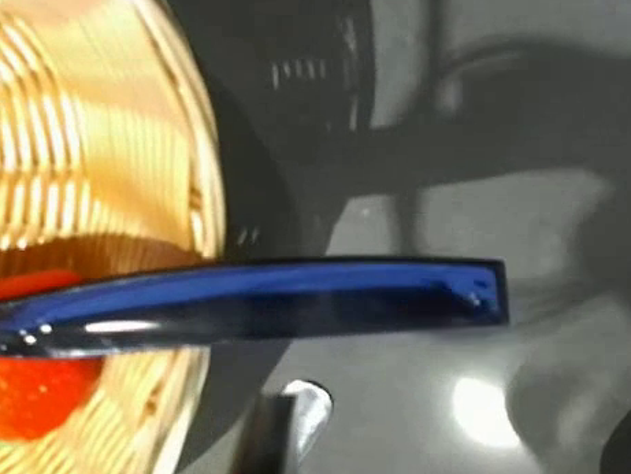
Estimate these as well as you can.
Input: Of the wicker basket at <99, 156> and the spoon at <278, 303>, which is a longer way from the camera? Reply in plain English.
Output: The wicker basket is deeper.
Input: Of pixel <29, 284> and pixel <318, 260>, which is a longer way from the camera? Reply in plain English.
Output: Pixel <29, 284> is deeper.
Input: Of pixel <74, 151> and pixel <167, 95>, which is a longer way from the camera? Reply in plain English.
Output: Pixel <74, 151> is deeper.
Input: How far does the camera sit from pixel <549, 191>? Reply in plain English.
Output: It's about 35.8 centimeters away.
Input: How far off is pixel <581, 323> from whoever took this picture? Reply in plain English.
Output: It's about 36.8 centimeters away.
